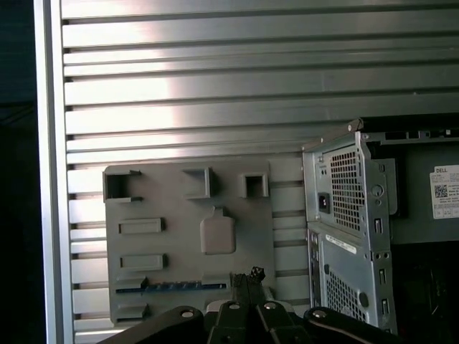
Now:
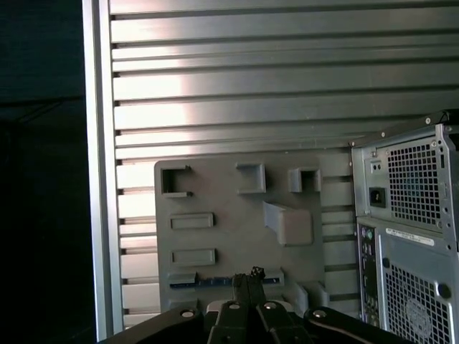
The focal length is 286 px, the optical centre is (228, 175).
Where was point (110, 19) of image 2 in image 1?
[62, 24]
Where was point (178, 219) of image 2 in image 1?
[127, 224]
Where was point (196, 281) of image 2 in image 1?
[143, 286]
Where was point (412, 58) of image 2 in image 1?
[365, 62]
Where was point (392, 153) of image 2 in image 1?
[333, 158]
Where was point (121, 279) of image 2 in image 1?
[72, 284]
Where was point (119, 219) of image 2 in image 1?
[70, 224]
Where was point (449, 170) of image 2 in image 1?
[364, 179]
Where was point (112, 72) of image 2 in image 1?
[64, 76]
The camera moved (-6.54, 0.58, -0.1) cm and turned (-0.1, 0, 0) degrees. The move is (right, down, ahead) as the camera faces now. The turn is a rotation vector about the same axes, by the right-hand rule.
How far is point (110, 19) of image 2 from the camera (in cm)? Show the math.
Same point in image 1: (62, 24)
Lens distortion: small
Corrected for the turn = (62, 24) rotated by (0.1, 0, 0) degrees = (62, 23)
Disparity in x = 62 - 110 = -48 px
Pixels from centre = 62 - 228 = -166 px
Depth = (focal length × move right - pixels from centre × move ahead) / disparity = (286 × (-6.54) - (-166) × (-0.1)) / (-48) = (-1870.44 - 16.6) / (-48) = -1887.04 / (-48) = 39.3 cm
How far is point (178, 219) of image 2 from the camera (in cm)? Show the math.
Same point in image 1: (127, 224)
Lens distortion: small
Corrected for the turn = (127, 224) rotated by (0.1, 0, 0) degrees = (127, 223)
Disparity in x = 127 - 178 = -51 px
Pixels from centre = 127 - 228 = -101 px
Depth = (focal length × move right - pixels from centre × move ahead) / disparity = (286 × (-6.54) - (-101) × (-0.1)) / (-51) = (-1870.44 - 10.1) / (-51) = -1880.54 / (-51) = 36.9 cm
